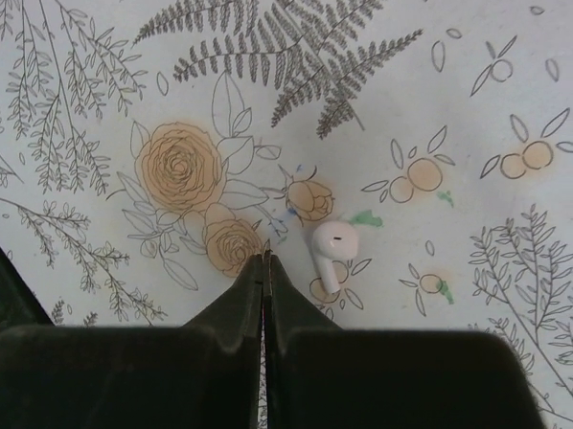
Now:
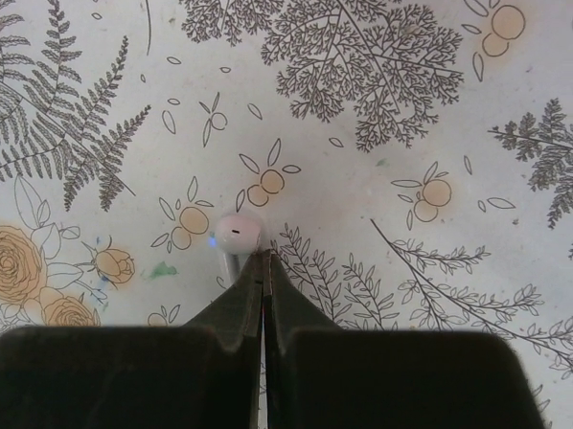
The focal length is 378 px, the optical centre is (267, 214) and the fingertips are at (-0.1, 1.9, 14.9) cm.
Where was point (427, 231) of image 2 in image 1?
out of view
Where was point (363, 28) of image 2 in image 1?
out of view
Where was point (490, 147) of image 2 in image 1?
out of view
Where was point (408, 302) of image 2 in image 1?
out of view
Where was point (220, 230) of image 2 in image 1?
[451, 193]
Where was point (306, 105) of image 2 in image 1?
out of view
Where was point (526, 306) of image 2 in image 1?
out of view
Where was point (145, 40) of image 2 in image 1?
out of view
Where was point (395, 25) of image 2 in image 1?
out of view
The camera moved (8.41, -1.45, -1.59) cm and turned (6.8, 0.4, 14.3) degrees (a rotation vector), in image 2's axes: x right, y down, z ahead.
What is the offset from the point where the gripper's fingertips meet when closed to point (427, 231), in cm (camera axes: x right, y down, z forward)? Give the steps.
In image 1: out of view, so can't triangulate
Depth ≈ 13.9 cm
Right of the camera = (x − centre x) × depth ÷ focal length = (427 − 267) × 13.9 ÷ 378 = 5.9 cm
Down from the camera = (y − centre y) × depth ÷ focal length = (231 − 214) × 13.9 ÷ 378 = 0.6 cm
From the fingertips = (right, down, depth) − fingertips = (5.9, 0.6, 13.9) − (-0.1, 1.9, 14.9) = (6.0, -1.3, -1.0) cm
Is that point where the fingertips would close? no
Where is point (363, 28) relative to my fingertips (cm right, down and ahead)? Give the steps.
In image 1: out of view, so can't triangulate
Depth ≈ 13.2 cm
Right of the camera = (x − centre x) × depth ÷ focal length = (363 − 267) × 13.2 ÷ 378 = 3.4 cm
Down from the camera = (y − centre y) × depth ÷ focal length = (28 − 214) × 13.2 ÷ 378 = -6.5 cm
From the fingertips = (right, down, depth) − fingertips = (3.4, -6.5, 13.2) − (-0.1, 1.9, 14.9) = (3.5, -8.4, -1.7) cm
Is that point where the fingertips would close? no
